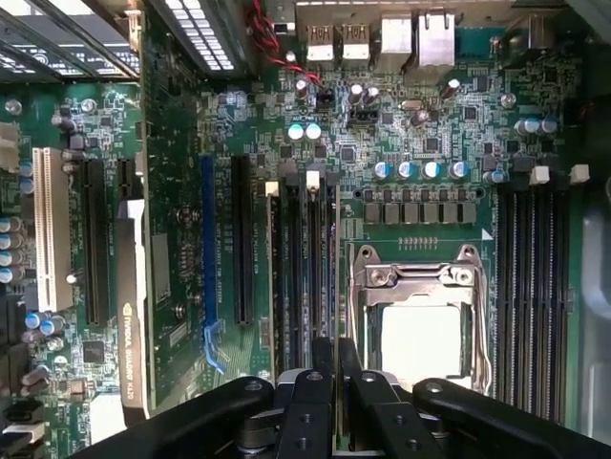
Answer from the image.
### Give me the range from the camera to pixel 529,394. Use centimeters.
Around 20.7 cm.

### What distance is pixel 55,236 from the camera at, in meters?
The depth is 0.195 m.

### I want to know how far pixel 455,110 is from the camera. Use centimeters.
About 20.3 cm.

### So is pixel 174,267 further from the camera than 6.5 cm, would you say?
Yes.

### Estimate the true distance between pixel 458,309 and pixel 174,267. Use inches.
5.8 in

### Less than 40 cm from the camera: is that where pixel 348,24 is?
Yes.

